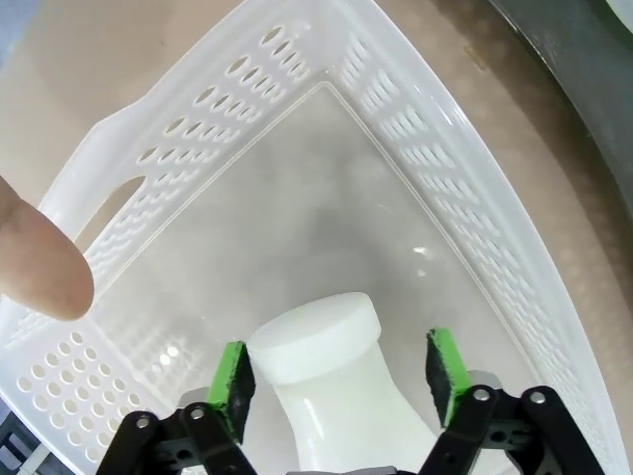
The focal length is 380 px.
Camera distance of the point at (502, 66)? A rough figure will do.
about 138 millimeters
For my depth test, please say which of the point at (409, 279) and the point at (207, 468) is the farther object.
the point at (409, 279)
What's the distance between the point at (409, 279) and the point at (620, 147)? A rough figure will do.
about 130 millimeters
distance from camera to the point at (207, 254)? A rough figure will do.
about 170 millimeters
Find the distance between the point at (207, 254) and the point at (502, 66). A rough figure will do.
about 158 millimeters
